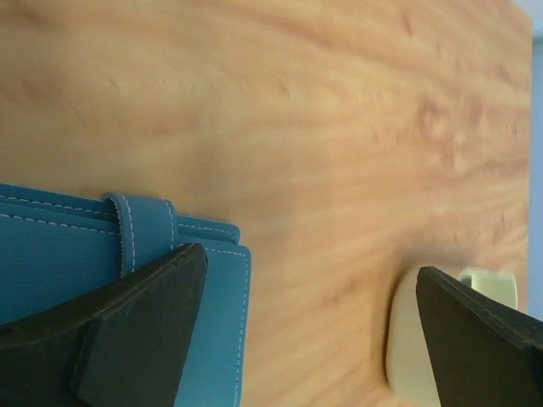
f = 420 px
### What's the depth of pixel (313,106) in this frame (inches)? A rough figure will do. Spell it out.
Nine inches.

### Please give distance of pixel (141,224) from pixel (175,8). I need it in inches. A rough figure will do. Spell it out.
Three inches.

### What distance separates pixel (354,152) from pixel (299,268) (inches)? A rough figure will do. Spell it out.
Three inches.

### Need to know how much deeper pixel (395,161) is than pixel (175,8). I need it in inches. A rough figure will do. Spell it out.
Five inches.

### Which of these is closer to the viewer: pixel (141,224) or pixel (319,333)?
Pixel (141,224).

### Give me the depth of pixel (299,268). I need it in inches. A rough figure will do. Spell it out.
Nine inches.

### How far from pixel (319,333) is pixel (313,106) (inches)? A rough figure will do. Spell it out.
Five inches.

